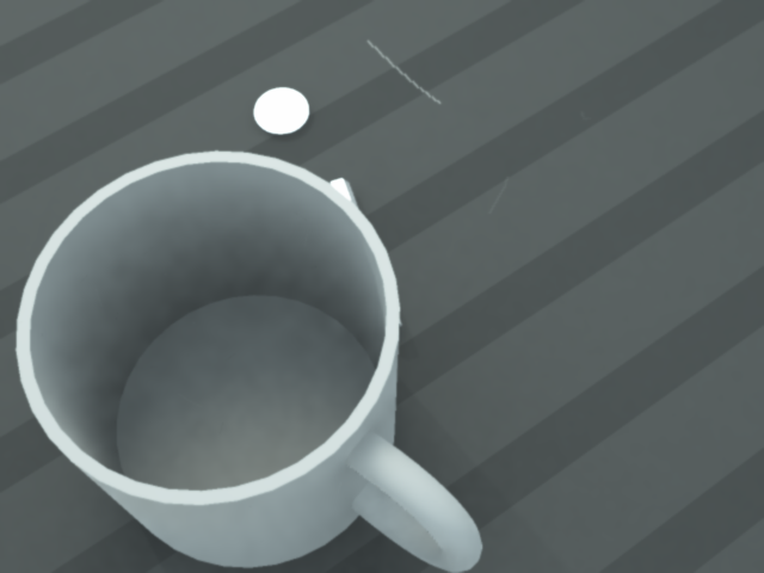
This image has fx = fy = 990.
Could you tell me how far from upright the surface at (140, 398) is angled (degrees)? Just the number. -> 90
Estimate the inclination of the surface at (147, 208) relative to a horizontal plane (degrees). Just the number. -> 90
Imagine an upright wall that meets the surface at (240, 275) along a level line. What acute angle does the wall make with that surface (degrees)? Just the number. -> 0
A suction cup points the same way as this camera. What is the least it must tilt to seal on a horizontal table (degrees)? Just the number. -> 24
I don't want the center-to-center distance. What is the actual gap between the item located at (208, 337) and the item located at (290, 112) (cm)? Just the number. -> 6
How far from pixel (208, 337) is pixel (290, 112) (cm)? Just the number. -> 9
